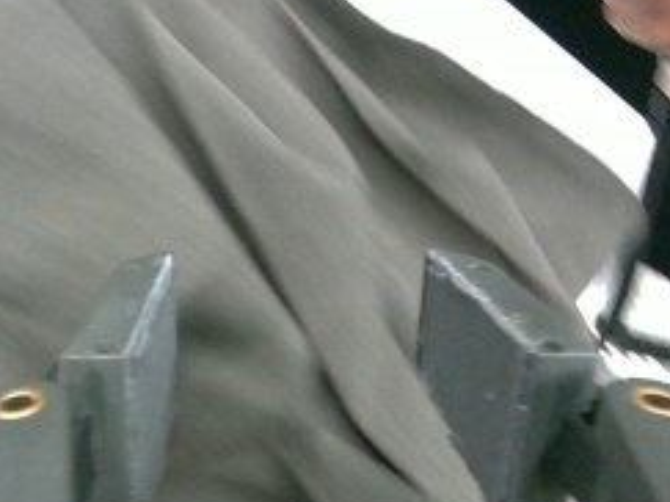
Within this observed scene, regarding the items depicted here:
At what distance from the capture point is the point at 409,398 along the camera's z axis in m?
0.235

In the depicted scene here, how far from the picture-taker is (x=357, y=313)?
24.1 centimetres

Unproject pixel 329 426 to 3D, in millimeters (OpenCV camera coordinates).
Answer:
(-3, 64, 219)

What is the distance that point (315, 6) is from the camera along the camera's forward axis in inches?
12.06

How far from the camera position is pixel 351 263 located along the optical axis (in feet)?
0.815

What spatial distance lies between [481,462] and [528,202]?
24.7 cm

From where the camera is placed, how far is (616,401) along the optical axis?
0.236ft

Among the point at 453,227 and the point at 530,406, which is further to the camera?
the point at 453,227

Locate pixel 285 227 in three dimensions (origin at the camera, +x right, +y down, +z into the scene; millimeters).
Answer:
(-21, -9, 242)

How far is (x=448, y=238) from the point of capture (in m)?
0.284

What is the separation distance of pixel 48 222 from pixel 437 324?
15.5cm

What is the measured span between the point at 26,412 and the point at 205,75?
215mm

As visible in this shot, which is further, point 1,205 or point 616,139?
point 616,139

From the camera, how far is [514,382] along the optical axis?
0.079 m

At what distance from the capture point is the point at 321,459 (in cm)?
21.2

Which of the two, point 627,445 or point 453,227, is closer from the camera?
point 627,445

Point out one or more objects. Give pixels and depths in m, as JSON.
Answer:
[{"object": "cloth", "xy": [219, 202], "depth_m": 0.241}]

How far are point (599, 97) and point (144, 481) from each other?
39.0 centimetres
